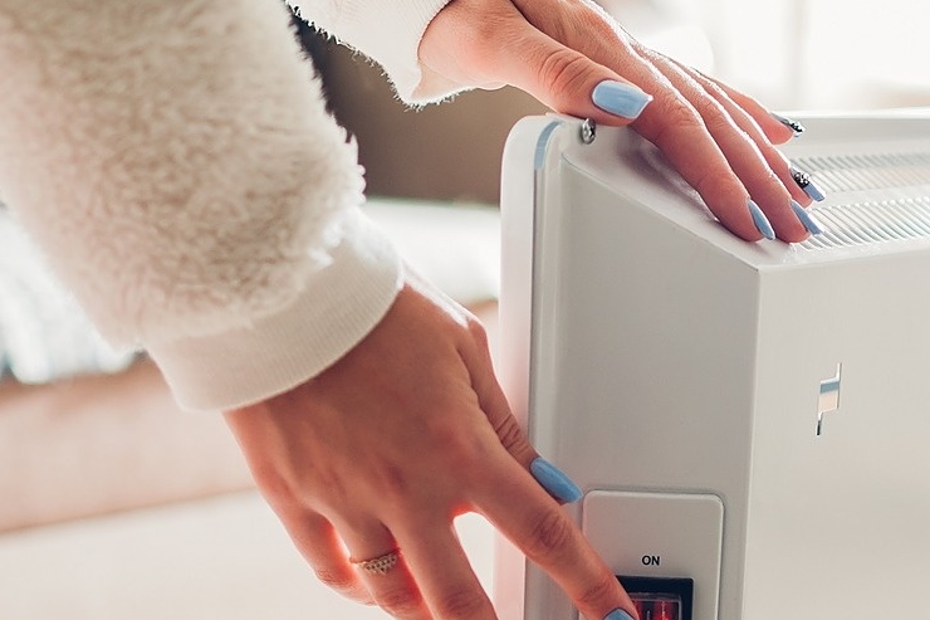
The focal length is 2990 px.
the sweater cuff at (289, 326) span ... 0.081 m
